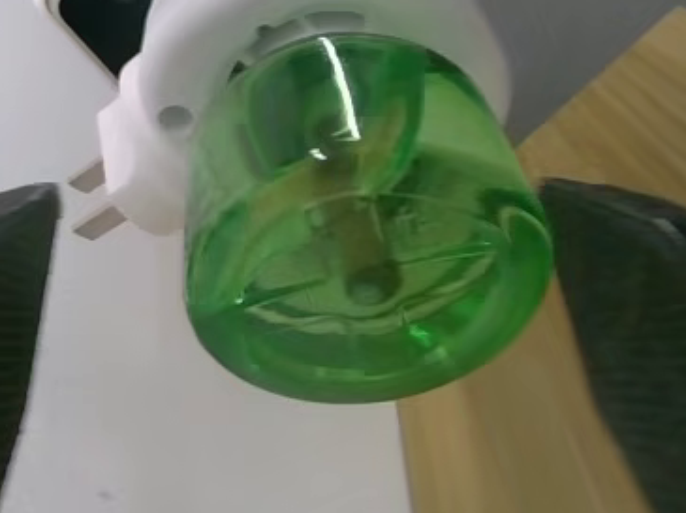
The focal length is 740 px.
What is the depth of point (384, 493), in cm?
40.3
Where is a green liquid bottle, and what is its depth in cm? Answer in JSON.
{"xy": [371, 256], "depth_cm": 9.5}
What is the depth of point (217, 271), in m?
0.096
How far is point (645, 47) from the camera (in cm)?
46.9
